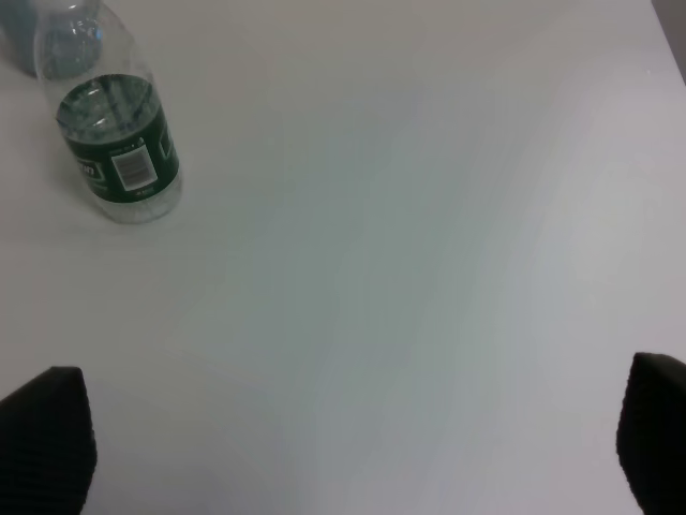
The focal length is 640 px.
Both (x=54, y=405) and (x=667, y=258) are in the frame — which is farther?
(x=667, y=258)

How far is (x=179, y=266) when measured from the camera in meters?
0.387

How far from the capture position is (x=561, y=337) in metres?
0.361

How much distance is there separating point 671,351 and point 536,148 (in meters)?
0.162

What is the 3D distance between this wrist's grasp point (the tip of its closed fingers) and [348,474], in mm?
209

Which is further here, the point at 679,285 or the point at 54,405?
the point at 679,285

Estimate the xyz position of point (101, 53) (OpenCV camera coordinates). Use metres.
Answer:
(-0.118, -0.103, 0.322)

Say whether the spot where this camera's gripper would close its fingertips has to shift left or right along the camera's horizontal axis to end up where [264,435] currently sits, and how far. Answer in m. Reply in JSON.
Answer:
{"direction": "left", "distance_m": 0.043}

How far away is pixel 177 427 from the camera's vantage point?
0.329 m

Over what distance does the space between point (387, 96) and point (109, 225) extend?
217 mm

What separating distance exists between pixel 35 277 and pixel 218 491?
0.565 feet

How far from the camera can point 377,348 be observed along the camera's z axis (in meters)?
0.356

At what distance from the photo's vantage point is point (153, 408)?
33.5 cm

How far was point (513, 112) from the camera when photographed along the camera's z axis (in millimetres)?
467

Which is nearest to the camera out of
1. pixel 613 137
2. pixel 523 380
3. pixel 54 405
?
pixel 54 405

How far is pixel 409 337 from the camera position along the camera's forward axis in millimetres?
360

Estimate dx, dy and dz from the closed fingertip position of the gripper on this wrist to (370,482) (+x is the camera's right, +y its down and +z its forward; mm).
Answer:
(10, 76, 194)

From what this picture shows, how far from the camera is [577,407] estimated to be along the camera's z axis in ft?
1.105

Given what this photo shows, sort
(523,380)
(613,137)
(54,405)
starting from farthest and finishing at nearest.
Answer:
(613,137) → (523,380) → (54,405)

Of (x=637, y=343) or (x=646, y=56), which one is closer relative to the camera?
(x=637, y=343)

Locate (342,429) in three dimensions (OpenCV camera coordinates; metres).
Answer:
(0.001, 0.085, 0.329)

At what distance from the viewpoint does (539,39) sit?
0.518 metres

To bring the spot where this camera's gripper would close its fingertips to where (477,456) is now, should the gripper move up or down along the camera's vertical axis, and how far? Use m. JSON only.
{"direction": "down", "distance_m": 0.066}

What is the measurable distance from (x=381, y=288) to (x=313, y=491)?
12.2cm

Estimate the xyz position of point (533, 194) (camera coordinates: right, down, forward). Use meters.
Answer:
(0.125, -0.044, 0.422)

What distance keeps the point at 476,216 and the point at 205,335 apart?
184 mm

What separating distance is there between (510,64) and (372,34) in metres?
0.111
